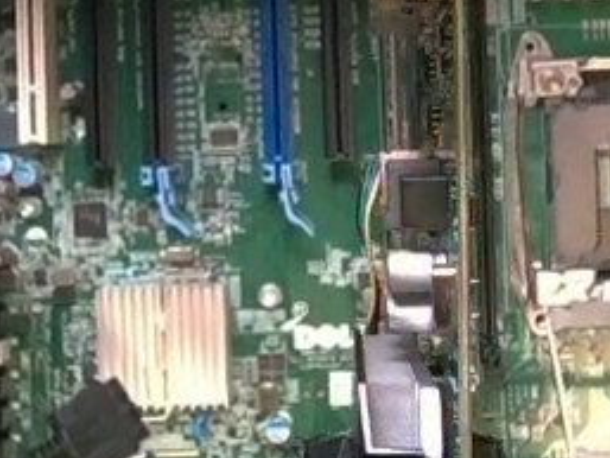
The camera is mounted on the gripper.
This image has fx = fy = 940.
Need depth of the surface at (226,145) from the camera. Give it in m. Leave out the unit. 0.324
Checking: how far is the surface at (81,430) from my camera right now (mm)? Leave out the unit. 276
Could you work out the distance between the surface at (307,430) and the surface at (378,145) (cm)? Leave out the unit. 10.1
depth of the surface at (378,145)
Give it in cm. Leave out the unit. 32.0
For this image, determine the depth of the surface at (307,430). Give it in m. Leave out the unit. 0.331
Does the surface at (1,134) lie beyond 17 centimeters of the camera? yes
